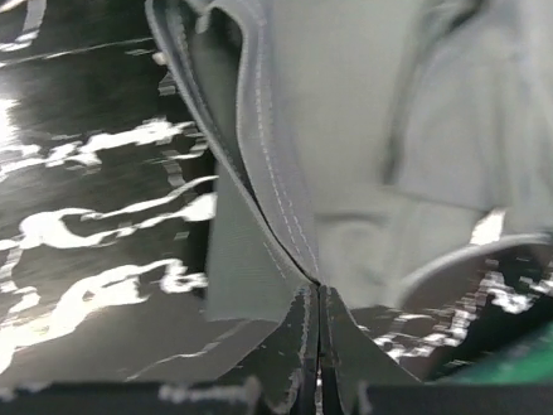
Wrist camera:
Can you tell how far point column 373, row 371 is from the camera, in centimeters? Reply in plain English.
Seen from the camera, point column 373, row 371 lies at a depth of 8.1 cm.
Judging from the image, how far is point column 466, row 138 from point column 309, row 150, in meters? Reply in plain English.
The direct distance between point column 466, row 138 and point column 309, row 150 works out to 0.122 m.
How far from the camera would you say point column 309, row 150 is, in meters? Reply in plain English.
Relative to the camera, point column 309, row 150 sits at a depth of 0.292 m.
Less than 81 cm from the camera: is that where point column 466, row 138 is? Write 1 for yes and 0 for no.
1
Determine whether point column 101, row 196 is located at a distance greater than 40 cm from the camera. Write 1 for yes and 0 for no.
0
